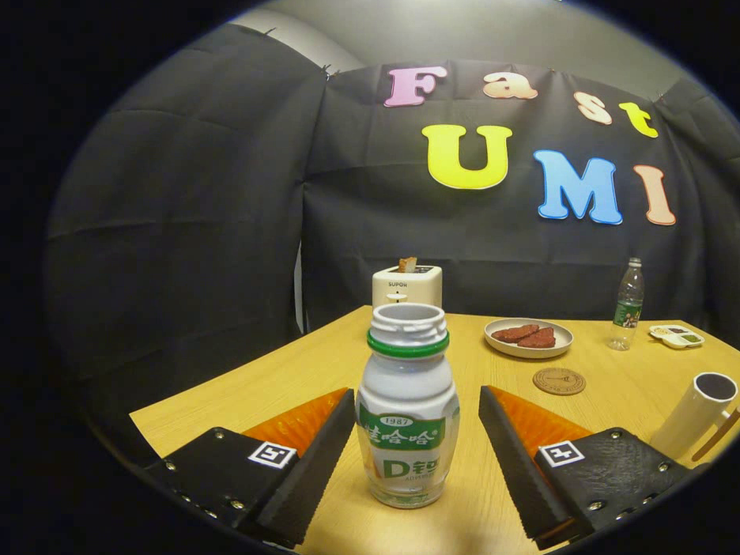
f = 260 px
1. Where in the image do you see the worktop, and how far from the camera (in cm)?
(288, 375), 35.7 centimetres
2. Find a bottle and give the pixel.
(407, 406)
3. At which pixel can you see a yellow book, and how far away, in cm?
I can't tell, because I don't see any yellow book.
